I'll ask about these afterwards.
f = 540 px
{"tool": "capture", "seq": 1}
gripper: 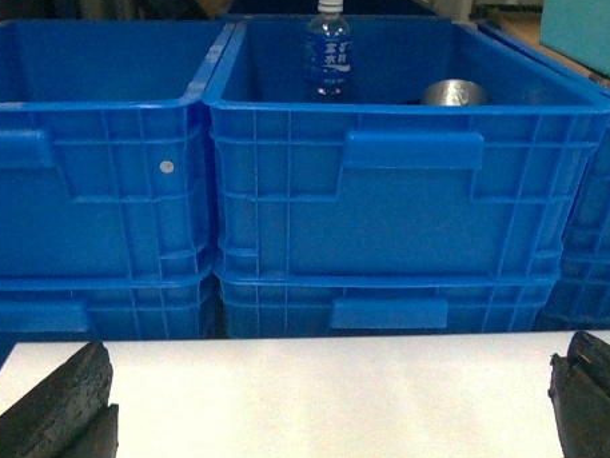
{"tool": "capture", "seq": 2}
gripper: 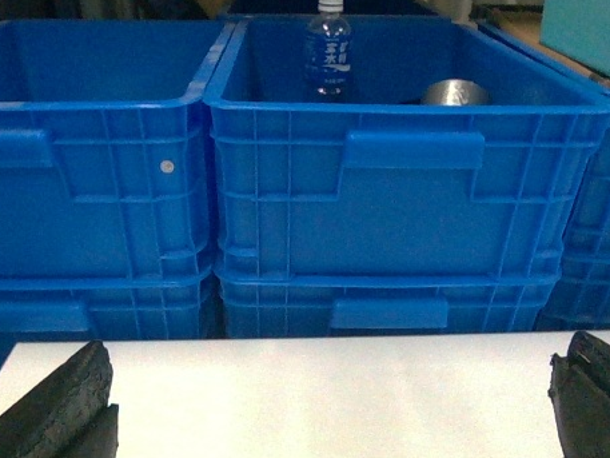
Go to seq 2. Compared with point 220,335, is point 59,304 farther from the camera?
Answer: no
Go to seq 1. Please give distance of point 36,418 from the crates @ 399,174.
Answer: 37.8 cm or so.
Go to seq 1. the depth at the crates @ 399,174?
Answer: Somewhere near 43.1 cm.
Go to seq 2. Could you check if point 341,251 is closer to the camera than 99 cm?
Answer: yes
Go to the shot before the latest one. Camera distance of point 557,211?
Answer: 46.5 cm from the camera.
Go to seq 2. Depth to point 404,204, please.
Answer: Around 44.7 cm.
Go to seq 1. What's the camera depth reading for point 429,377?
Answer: 45.1 cm, roughly.
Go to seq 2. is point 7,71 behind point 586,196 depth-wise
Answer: yes
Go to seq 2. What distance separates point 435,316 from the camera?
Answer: Estimated at 49.0 cm.
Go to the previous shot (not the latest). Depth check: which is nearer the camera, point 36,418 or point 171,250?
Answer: Point 36,418, by the look of it.
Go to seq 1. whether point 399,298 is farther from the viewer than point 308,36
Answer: no
